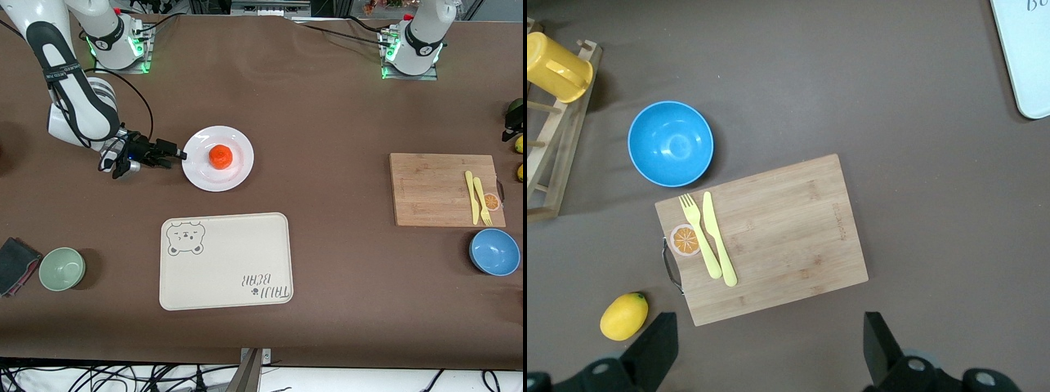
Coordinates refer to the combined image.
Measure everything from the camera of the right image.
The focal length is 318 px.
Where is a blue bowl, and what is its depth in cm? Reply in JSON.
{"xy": [672, 144], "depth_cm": 53.9}
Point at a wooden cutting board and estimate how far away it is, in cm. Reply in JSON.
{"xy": [773, 237], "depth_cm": 56.1}
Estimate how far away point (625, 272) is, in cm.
57.4
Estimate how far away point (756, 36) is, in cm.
53.6
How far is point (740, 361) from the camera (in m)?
0.596
